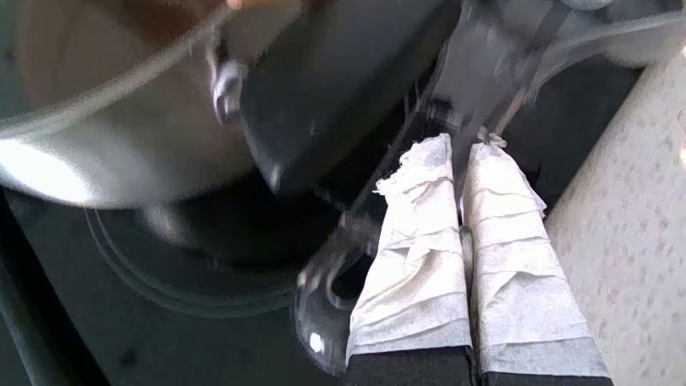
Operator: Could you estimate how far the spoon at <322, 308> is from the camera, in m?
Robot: 0.161m
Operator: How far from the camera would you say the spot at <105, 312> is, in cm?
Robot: 29.9cm
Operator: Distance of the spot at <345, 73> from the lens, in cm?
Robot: 14.7cm
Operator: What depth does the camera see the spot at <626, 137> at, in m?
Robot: 0.257m
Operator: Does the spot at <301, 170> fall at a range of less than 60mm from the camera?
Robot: no
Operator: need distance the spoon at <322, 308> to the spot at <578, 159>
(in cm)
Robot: 15.9cm
